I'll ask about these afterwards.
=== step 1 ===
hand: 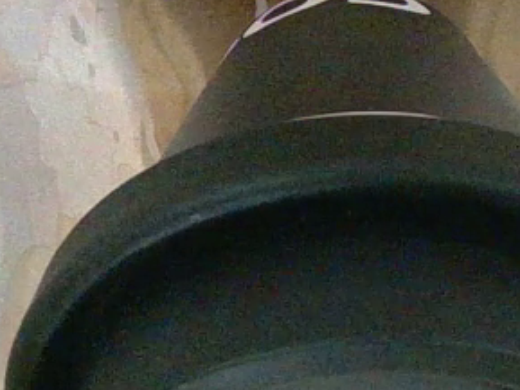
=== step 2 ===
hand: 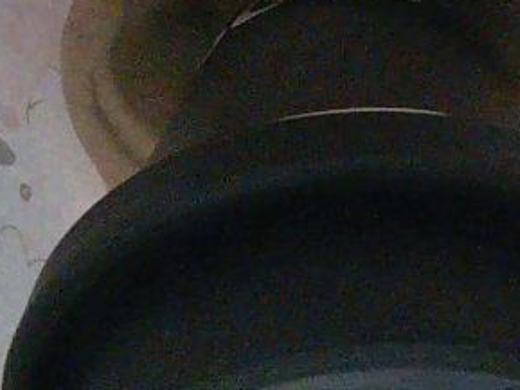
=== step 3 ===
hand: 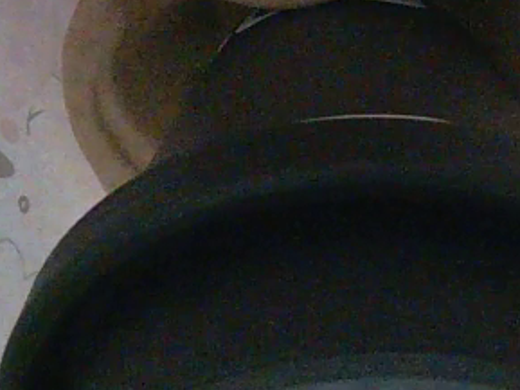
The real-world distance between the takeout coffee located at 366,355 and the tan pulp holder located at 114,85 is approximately 9.5 centimetres.
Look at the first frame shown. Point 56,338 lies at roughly 7.8 centimetres from the camera.
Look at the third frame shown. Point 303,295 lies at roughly 6.5 centimetres from the camera.
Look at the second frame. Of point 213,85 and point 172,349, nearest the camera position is point 172,349.
